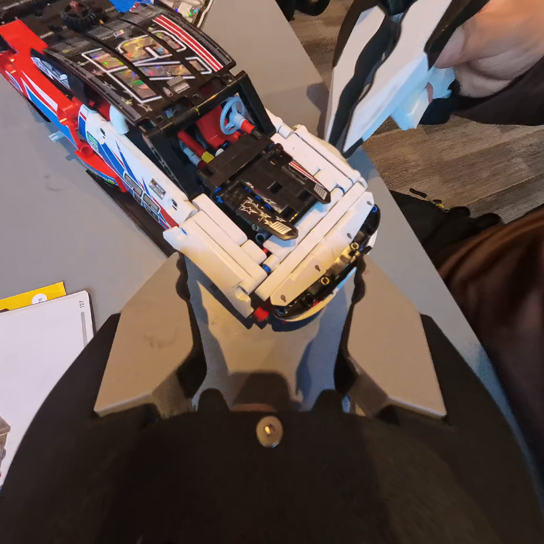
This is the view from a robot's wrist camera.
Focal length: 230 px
Prompt: Tell me how far into the scene the grey table seen at (59,223) sits, measured from the camera. Give it in mm. A rough figure will do. Tell me briefly.
Response: About 164 mm.

Prompt: The instruction booklet seen at (38,347) further away than the point at (526,355)? Yes or no?
Response: No

Prompt: what is distance of the point at (478,106) to the camera
Give it in mm. A rough figure will do. Tell me briefly.
Response: Roughly 210 mm from the viewpoint.

Prompt: Looking at this photo, what's the depth of the lego race car seen at (223,188) in mm? A rough figure will do. Tell me briefly.
Response: The lego race car seen at (223,188) sits about 132 mm away.

Prompt: What's the depth to the point at (376,37) in mm? A rough figure will do. Tell me briefly.
Response: The depth is 158 mm.

Prompt: Am I right that the point at (528,464) is closer to the camera than the point at (229,290), or not? Yes or no?
Response: No

Prompt: For the point at (44,519) and the point at (352,214), which is farther from the camera? Tell me briefly.
Response: It would be the point at (352,214).

